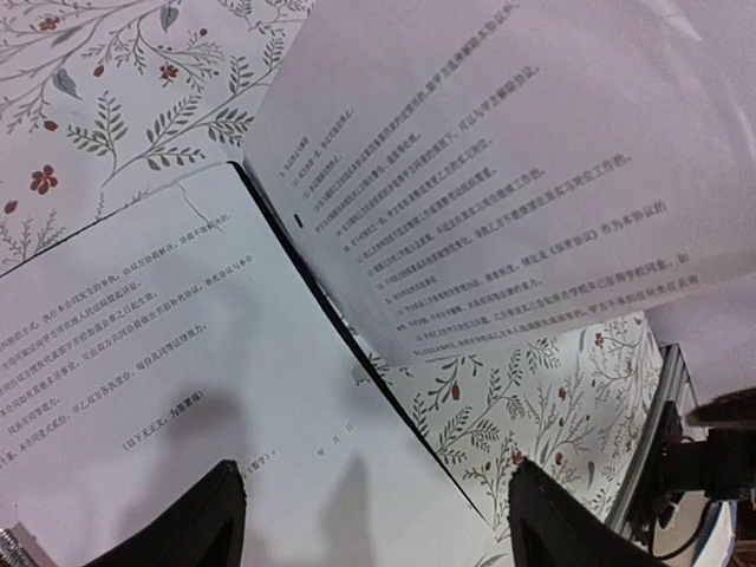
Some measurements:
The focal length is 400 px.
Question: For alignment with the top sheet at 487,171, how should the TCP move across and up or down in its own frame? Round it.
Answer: Right: 4 cm and up: 7 cm.

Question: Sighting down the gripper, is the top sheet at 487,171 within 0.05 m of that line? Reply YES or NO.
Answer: NO.

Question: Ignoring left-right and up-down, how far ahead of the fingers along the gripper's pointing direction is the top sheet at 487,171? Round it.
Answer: 6 cm.

